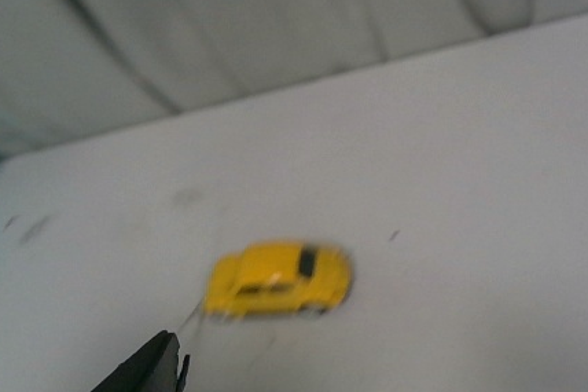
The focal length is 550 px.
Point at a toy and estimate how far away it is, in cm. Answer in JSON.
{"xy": [275, 277], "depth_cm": 33.6}
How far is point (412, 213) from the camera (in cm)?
39.2
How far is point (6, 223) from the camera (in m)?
0.562
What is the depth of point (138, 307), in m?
0.424
